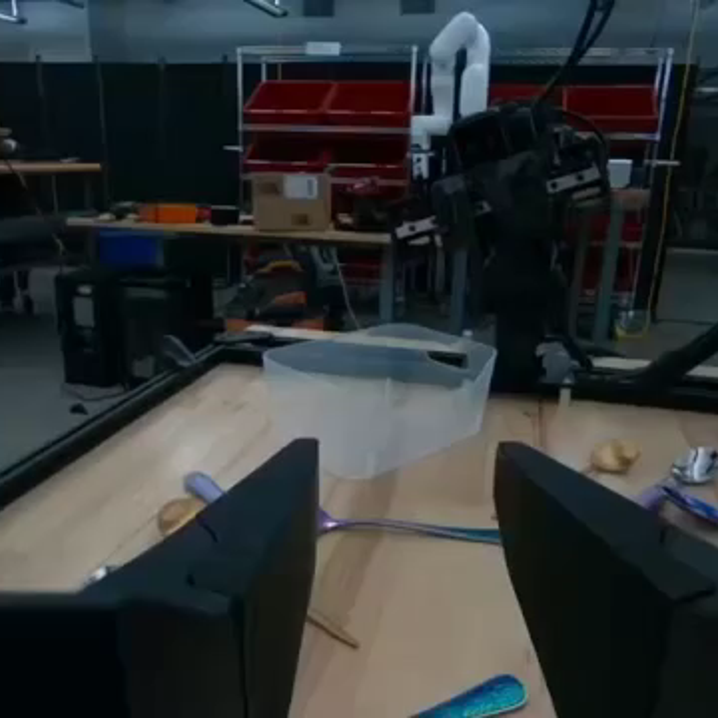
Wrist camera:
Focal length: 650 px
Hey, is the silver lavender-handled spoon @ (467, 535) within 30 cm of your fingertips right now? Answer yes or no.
no

